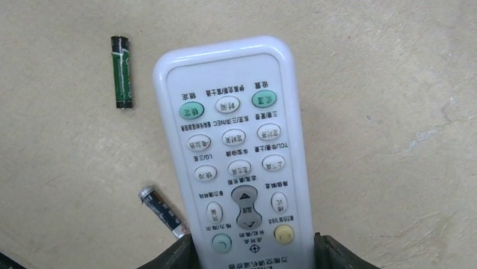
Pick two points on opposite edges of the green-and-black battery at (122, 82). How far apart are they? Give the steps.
True size ≈ 4.3 cm
Edges: (119, 36), (124, 108)
Apparent size = √((124 − 119)² + (108 − 36)²) = 72 px
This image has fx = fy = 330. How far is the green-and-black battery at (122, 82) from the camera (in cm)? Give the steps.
Depth = focal length × true size ÷ apparent size = 330 × 4.3 ÷ 72 = 19.7 cm
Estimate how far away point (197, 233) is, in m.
0.125
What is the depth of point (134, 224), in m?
0.223
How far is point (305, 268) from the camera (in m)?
0.131
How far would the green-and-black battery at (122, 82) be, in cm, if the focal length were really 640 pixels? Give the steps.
Depth = focal length × true size ÷ apparent size = 640 × 4.3 ÷ 72 = 38.2 cm
